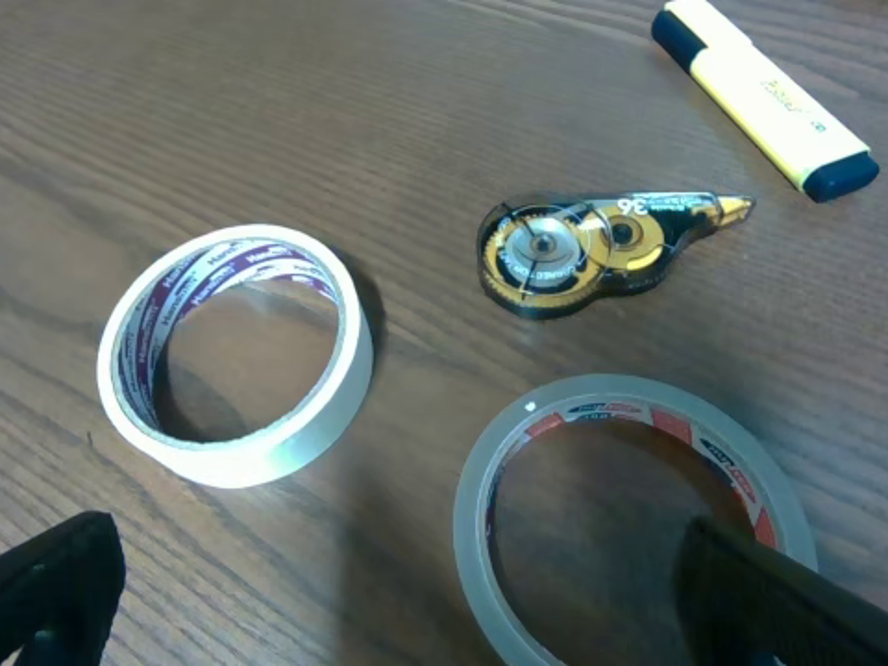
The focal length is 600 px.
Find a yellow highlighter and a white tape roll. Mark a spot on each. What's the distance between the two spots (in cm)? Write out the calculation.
Yellow highlighter: pixel (809, 145), depth ≈ 21.7 cm
White tape roll: pixel (250, 252), depth ≈ 22.7 cm
Gap in the image plane ≈ 20.9 cm
Depth gap = 22.7 - 21.7 = 1.0 cm
Straight-line distance = √(gap in the image plane² + depth gap²) = √(20.9² + 1.0²) = 20.9 cm
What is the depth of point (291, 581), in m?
0.179
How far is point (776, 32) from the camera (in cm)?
26.6
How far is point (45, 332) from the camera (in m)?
0.241
